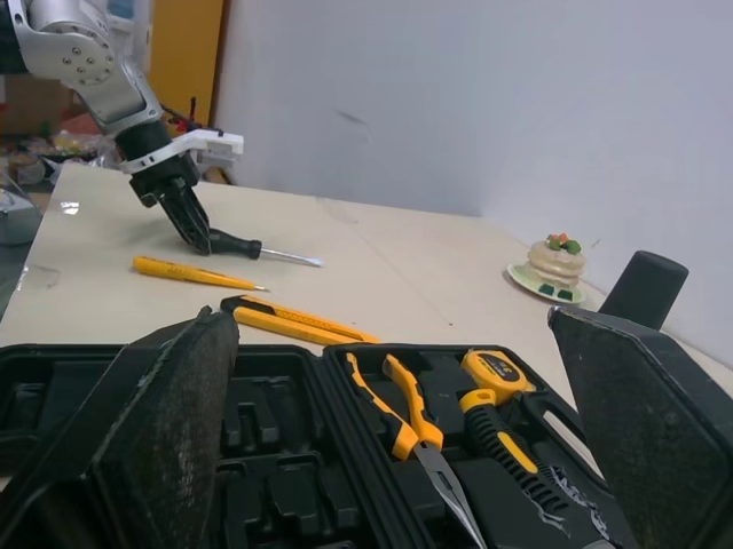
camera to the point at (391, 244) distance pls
~68.8 cm
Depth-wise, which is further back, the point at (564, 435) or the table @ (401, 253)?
the table @ (401, 253)
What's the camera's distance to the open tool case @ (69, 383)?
~25.8 cm
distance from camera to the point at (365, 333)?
~43.4 cm
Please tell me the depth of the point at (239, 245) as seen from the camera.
~49.1 cm
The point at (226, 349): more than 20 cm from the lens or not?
no
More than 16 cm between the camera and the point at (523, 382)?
yes
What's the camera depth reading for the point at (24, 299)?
~33.8 cm
